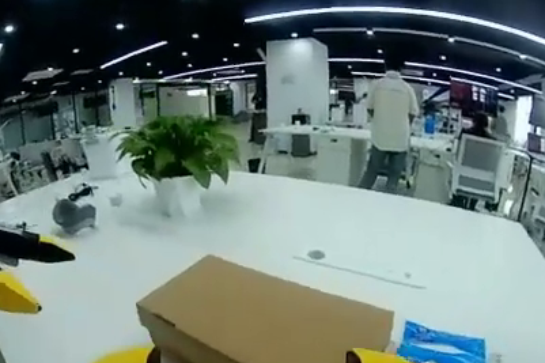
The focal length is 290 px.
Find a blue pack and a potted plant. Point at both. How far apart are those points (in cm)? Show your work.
Blue pack: pixel (450, 359), depth ≈ 25.2 cm
Potted plant: pixel (178, 150), depth ≈ 75.6 cm
Offset in the image plane ≈ 56.8 cm
Depth offset = 75.6 - 25.2 = 50.4 cm
Straight-line distance = √(offset in the image plane² + depth offset²) = √(56.8² + 50.4²) = 75.9 cm
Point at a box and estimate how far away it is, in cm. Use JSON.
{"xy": [269, 339], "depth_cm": 29.0}
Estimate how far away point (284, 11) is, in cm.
331.6
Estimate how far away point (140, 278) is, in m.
0.562
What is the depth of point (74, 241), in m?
0.727
